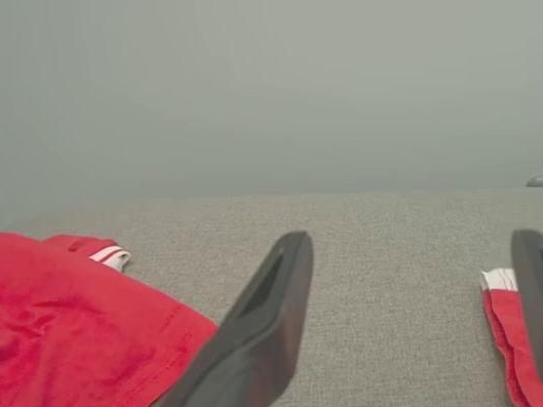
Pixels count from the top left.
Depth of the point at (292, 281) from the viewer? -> It's 9.0 cm away.
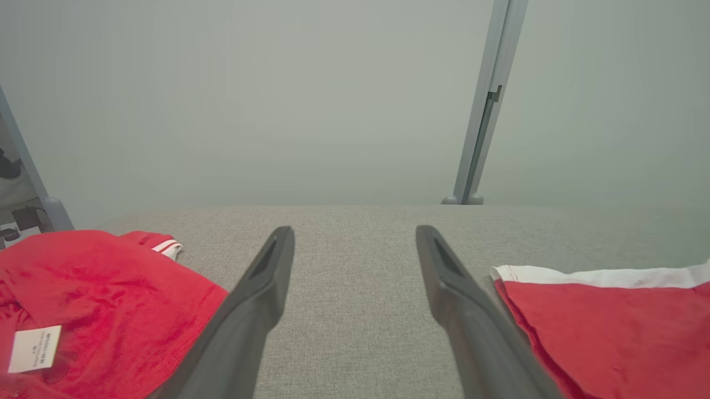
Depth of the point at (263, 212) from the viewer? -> It's 42.4 cm away.
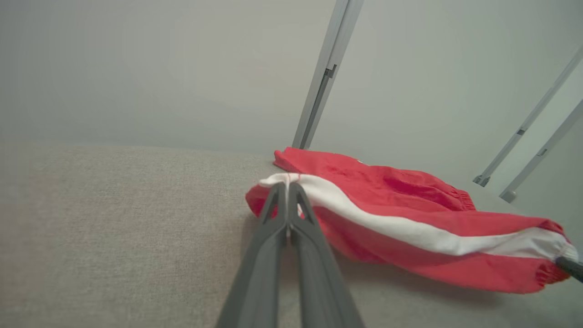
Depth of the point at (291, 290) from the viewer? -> It's 17.1 cm away.
